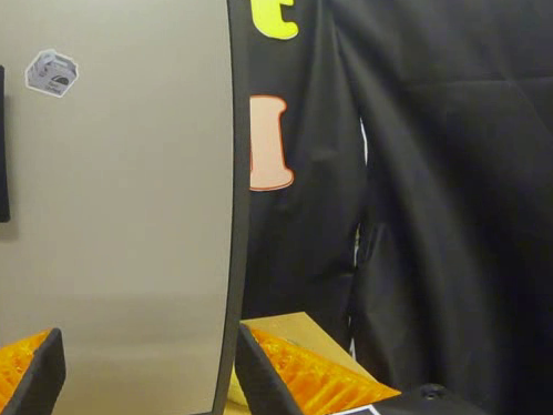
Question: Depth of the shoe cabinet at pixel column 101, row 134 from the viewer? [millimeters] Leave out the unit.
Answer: 246

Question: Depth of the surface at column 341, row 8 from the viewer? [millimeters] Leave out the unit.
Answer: 1068

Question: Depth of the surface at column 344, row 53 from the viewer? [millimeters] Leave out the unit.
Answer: 1122

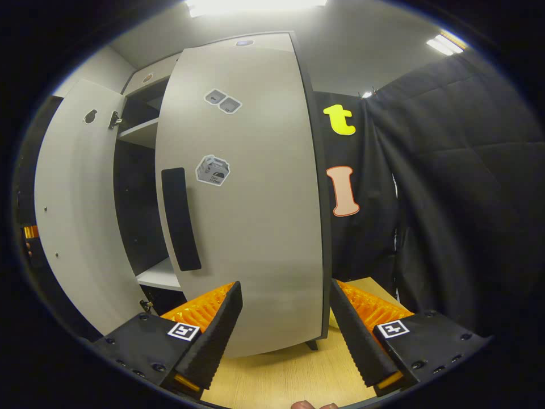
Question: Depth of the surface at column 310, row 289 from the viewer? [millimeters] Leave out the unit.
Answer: 280

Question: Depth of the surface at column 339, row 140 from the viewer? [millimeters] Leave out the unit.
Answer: 950

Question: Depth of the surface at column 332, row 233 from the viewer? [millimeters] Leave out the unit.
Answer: 901

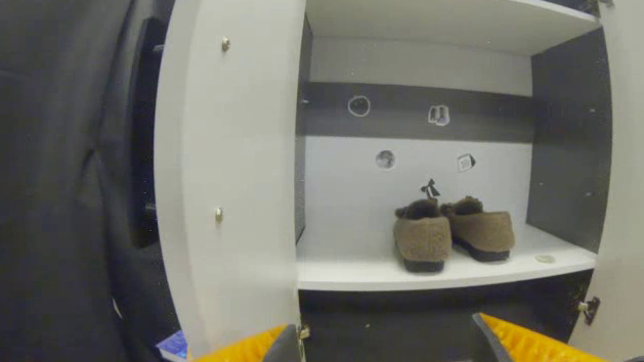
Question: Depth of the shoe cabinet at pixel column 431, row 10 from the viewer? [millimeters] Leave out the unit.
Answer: 437

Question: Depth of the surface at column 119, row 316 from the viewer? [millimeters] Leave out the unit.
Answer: 825

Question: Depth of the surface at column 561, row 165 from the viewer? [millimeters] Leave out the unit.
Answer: 510

